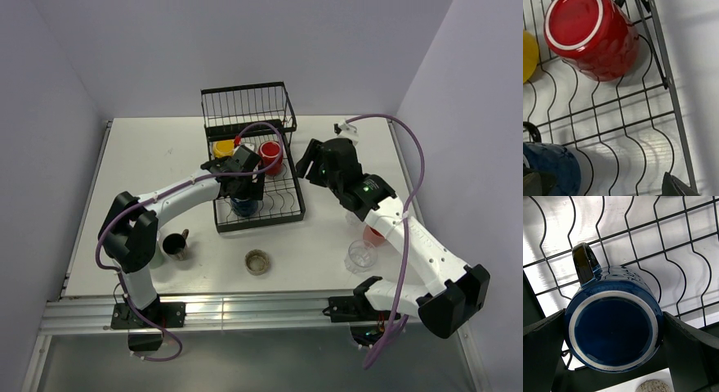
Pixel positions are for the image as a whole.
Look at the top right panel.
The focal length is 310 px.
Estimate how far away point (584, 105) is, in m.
0.430
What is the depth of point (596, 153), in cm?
41.8
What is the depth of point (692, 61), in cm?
38.1
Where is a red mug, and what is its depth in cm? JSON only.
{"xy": [588, 28], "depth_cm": 31.4}
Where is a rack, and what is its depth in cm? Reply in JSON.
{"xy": [668, 122], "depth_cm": 37.8}
